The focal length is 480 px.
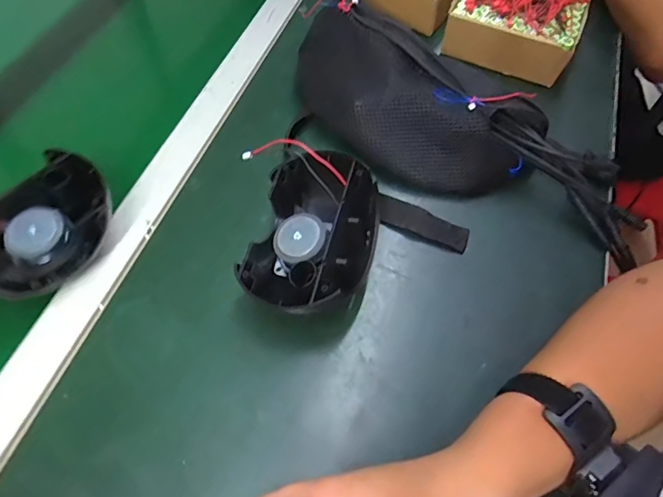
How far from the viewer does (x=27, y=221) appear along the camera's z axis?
387mm

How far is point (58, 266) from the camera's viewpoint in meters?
0.380

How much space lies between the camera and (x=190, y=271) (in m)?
0.431

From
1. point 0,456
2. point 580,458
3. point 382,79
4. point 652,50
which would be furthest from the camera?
point 652,50

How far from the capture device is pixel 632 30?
51.6 cm

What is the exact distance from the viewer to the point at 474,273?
16.92 inches

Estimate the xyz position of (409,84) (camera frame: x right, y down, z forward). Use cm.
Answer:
(7.3, -15.4, 44.2)

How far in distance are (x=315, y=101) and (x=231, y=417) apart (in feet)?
1.008

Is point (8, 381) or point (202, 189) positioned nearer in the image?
point (8, 381)

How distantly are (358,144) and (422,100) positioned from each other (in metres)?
0.073

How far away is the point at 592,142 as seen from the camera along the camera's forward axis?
0.555 metres

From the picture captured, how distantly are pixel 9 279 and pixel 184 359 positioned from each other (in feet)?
0.464

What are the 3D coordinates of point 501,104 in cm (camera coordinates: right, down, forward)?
(15.6, -13.3, 43.4)

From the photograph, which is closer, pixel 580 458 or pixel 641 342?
pixel 580 458

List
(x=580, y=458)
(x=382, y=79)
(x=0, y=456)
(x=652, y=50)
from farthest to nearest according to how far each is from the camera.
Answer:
(x=652, y=50)
(x=382, y=79)
(x=0, y=456)
(x=580, y=458)

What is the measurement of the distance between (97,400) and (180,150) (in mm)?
246

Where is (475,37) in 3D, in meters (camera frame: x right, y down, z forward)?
(0.159, -0.233, 0.517)

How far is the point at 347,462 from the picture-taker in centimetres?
35.0

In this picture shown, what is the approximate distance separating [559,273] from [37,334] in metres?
0.443

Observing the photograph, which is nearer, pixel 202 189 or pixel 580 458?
pixel 580 458

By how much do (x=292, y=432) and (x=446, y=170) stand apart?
0.269m

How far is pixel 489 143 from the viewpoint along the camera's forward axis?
1.456ft

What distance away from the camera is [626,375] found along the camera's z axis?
35.6 centimetres
